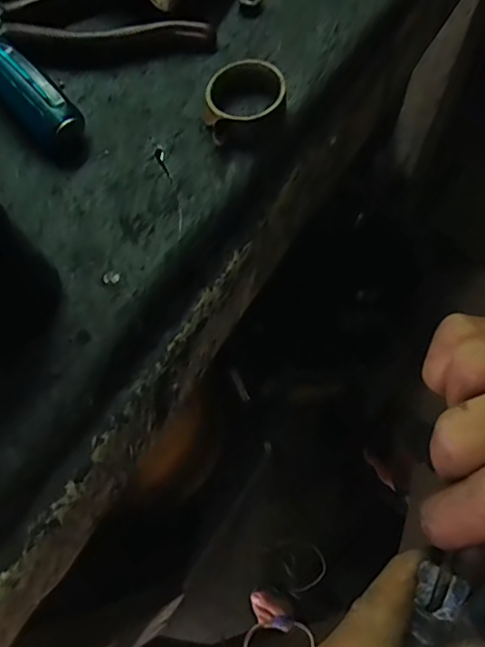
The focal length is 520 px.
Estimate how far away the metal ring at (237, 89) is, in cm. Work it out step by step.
Endpoints: (246, 59), (246, 140)
Real span ~ 4.5 cm
Span in the image = 140 - 59 = 81 px
Depth = focal length * real span / span in the image = 520 * 4.5 / 81 = 28.9 cm
